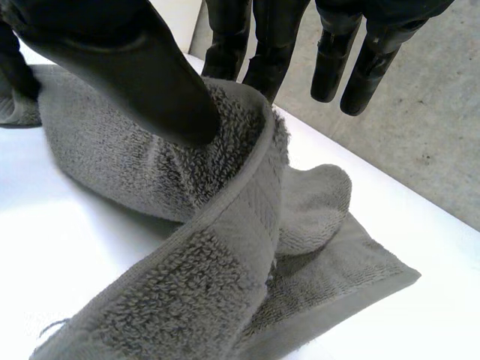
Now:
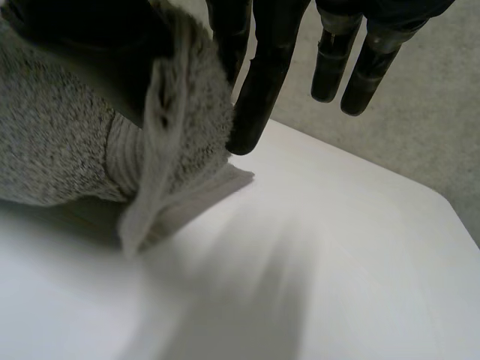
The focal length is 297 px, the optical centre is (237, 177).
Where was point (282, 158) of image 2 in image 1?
[437, 248]
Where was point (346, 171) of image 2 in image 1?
out of view
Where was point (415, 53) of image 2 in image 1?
out of view
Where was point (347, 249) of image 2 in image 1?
out of view
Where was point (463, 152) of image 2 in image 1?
out of view
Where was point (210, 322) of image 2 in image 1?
out of view
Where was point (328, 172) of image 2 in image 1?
out of view
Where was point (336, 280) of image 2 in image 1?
out of view
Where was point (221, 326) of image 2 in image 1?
out of view
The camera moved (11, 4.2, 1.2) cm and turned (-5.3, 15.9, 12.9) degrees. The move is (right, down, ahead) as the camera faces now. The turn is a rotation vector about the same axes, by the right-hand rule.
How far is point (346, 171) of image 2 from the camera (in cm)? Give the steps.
Same point in image 1: out of view, so can't triangulate
Estimated depth ~ 57.8 cm
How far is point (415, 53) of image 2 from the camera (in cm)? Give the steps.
Same point in image 1: out of view, so can't triangulate
Estimated depth ~ 57.6 cm
